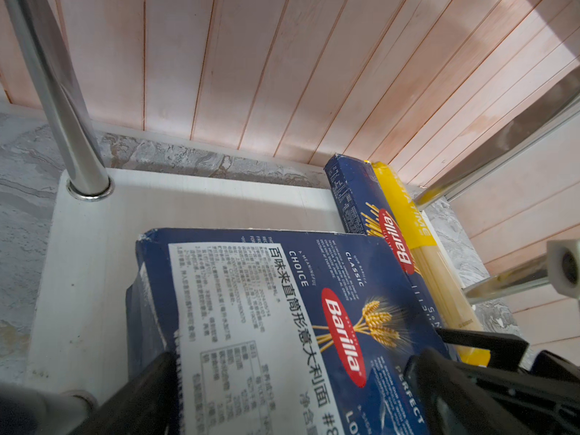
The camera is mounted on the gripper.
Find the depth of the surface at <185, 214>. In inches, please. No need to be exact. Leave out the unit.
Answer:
9
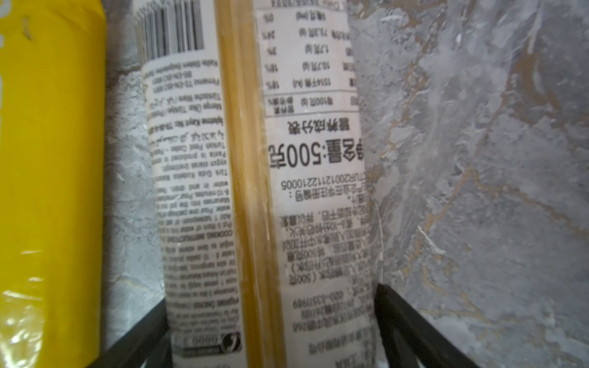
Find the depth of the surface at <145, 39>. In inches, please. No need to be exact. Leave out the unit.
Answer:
3
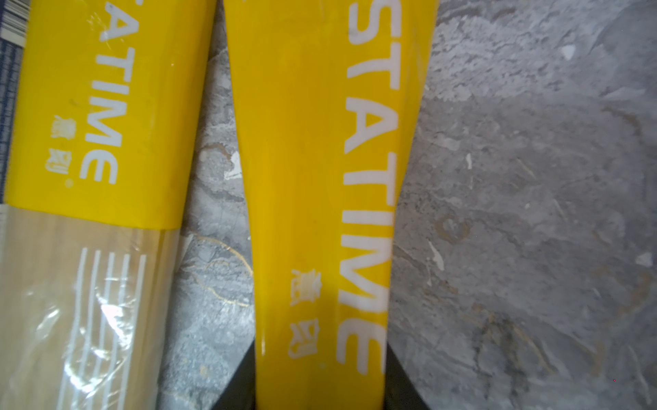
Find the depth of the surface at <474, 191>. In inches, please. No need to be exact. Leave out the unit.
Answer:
4
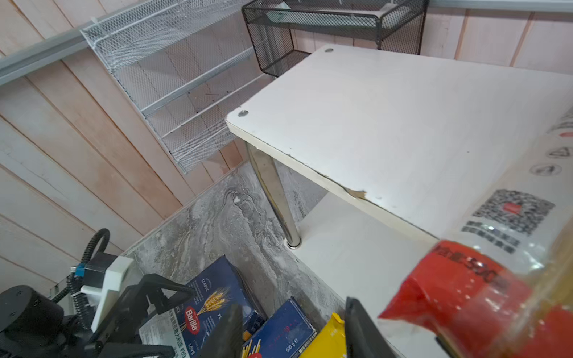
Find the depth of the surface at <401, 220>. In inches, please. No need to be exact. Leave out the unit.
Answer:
6
